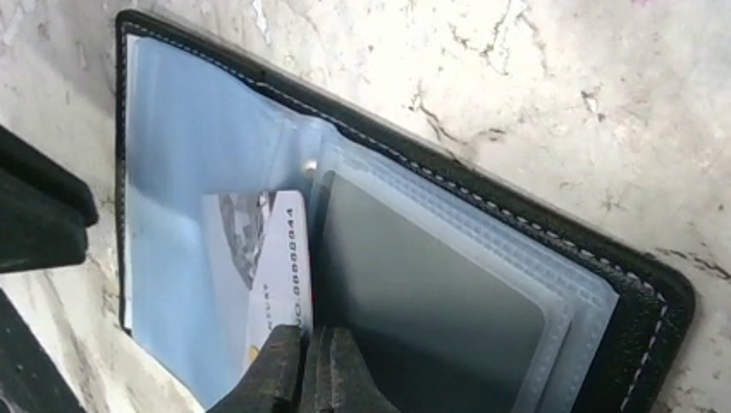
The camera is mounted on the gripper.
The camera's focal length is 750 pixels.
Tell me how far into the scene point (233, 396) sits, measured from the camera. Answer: roughly 10.1 cm
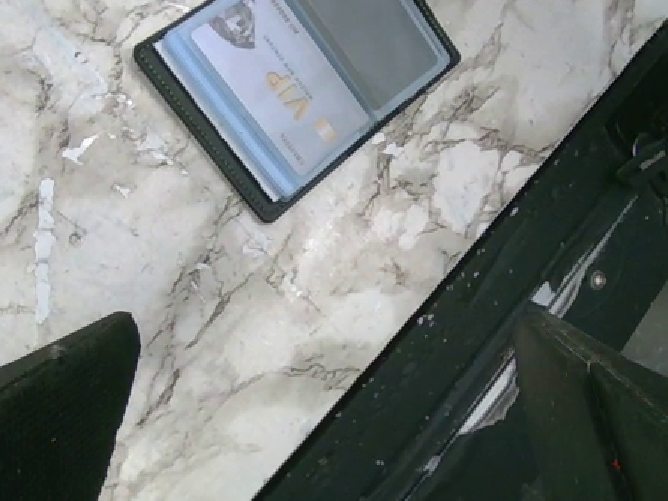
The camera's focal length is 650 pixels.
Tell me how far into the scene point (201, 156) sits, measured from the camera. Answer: roughly 31.9 cm
